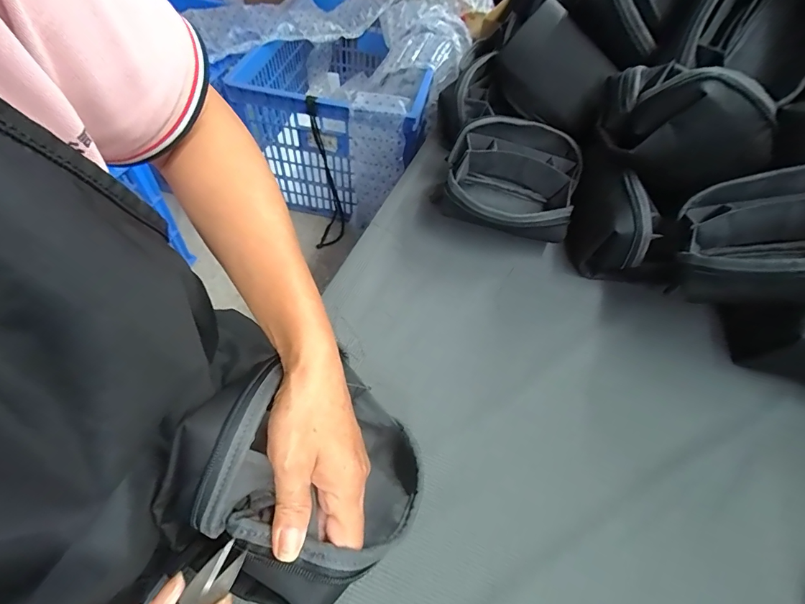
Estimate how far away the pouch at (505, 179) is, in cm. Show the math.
Opposite edges: (448, 156), (575, 190)
Real size: about 16.9 cm
Size in the image = sqrt((575 - 448)^2 + (190 - 156)^2) = 131 px
Focal length: about 400 px
Distance from the camera = focal length * real size / size in the image = 400 * 16.9 / 131 = 51.6 cm
